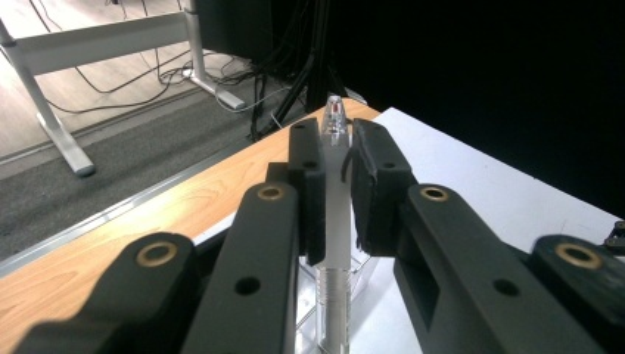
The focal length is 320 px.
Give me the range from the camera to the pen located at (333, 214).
0.3 feet
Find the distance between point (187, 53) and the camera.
6.7 feet
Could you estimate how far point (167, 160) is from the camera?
4.4 feet
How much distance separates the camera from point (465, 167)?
1.6 feet
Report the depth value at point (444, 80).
3.8 feet
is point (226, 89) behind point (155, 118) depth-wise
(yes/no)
yes
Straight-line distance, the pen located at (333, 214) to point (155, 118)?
5.4 feet
